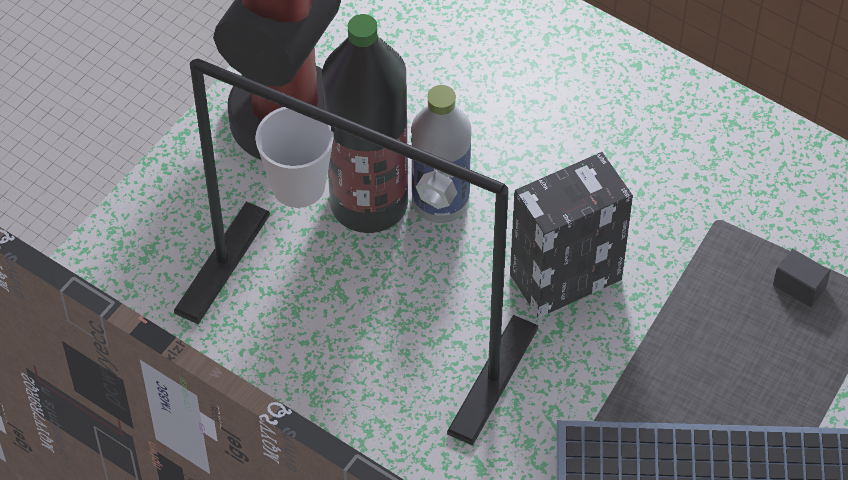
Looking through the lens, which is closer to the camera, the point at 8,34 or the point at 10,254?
the point at 10,254

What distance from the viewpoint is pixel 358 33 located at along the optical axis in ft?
7.635

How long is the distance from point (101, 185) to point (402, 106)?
1074 millimetres

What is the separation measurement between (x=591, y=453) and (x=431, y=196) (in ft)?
1.189

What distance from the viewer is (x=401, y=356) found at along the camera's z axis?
248.0 cm

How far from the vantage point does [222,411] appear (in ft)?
6.165

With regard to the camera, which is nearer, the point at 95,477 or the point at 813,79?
the point at 95,477

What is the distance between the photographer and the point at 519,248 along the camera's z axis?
2.465 metres

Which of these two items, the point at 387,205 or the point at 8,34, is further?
the point at 8,34

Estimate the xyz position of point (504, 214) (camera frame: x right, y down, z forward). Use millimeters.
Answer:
(76, -24, 2188)

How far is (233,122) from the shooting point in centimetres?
261.2

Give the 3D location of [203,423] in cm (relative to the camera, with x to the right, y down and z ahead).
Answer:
(-18.3, 15.3, 192.4)

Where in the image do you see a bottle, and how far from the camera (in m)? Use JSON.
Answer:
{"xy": [444, 141], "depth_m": 2.457}

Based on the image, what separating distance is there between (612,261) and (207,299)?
440mm

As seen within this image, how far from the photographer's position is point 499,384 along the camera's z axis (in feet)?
8.026

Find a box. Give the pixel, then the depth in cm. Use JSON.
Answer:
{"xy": [570, 234], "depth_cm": 239.6}

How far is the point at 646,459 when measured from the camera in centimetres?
239.4

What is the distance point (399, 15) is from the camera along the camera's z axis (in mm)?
2739

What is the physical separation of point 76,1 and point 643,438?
151.6 centimetres
